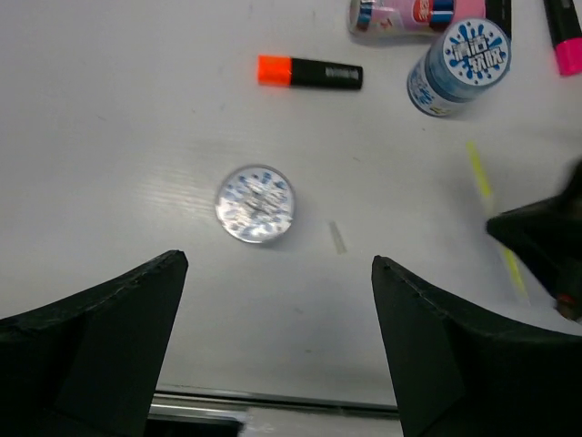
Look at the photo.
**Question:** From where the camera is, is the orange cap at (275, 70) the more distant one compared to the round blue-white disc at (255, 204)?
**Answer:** Yes

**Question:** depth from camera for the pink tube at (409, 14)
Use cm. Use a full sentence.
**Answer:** The z-distance from the camera to the pink tube at (409, 14) is 32.9 cm.

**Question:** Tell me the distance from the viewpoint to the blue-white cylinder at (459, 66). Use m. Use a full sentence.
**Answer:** From the lens, the blue-white cylinder at (459, 66) is about 0.298 m away.

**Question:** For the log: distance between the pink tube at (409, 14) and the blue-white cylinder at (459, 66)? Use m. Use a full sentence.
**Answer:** The estimated distance from the blue-white cylinder at (459, 66) to the pink tube at (409, 14) is 0.077 m.

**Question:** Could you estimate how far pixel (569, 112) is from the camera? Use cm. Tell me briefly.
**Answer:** Measured from the camera, pixel (569, 112) is 37.9 cm away.

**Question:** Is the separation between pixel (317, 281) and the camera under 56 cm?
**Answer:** Yes

